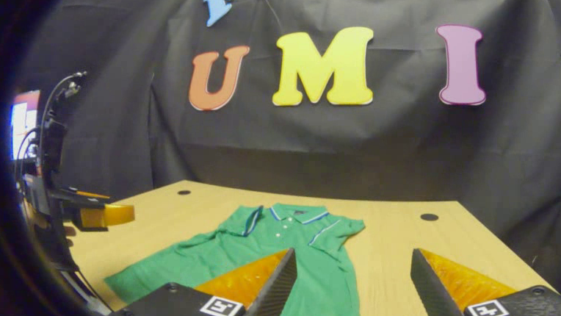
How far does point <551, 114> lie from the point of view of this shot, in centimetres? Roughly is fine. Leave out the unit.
34
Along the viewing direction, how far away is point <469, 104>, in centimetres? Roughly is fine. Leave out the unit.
50
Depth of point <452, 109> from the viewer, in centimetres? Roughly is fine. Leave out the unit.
53
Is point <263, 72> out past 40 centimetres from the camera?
Yes
